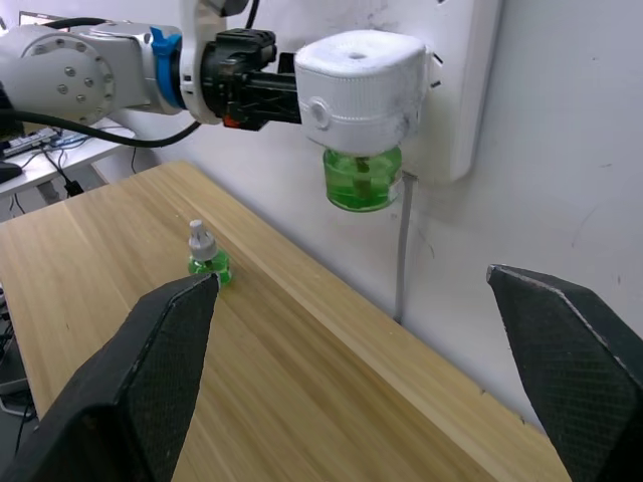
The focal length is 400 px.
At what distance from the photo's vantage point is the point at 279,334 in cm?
35.7

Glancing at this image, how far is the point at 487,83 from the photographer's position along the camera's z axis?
0.22 m

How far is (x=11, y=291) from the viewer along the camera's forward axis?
16.65 inches

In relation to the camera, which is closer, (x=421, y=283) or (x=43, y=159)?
(x=421, y=283)

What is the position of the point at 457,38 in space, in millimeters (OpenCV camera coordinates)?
(71, -104, 202)

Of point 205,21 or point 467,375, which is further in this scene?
point 467,375

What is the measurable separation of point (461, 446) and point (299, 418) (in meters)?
0.12

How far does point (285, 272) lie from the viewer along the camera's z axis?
419 millimetres

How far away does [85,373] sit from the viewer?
2.45 inches

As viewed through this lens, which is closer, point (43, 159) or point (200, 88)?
point (200, 88)

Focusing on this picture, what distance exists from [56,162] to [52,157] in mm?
34

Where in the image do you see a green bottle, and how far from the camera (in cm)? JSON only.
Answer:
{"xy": [364, 180], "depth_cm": 20.0}

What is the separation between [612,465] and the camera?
6.1 centimetres

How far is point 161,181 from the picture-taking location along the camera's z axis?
59.5 cm

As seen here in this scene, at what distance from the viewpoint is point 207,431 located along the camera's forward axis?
290mm

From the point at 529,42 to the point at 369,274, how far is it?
268 mm

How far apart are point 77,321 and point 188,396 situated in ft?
1.23

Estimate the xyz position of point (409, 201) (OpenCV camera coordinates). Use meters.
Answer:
(0.074, -0.031, 0.330)
